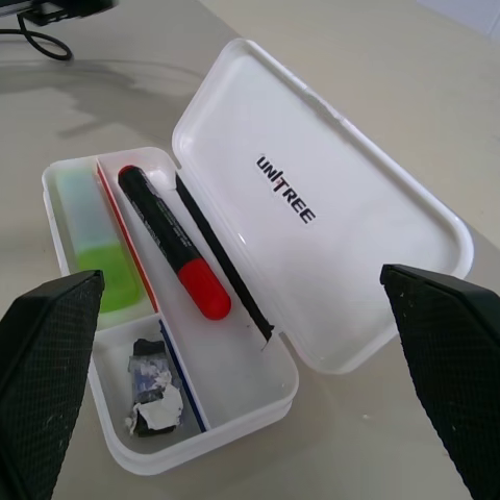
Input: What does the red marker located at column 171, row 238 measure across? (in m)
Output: Around 0.018 metres, I'd say.
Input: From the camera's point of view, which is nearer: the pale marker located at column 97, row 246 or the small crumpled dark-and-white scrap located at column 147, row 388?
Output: Going with the small crumpled dark-and-white scrap.
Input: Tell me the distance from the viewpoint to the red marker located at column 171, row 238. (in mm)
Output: Maybe 242 millimetres.
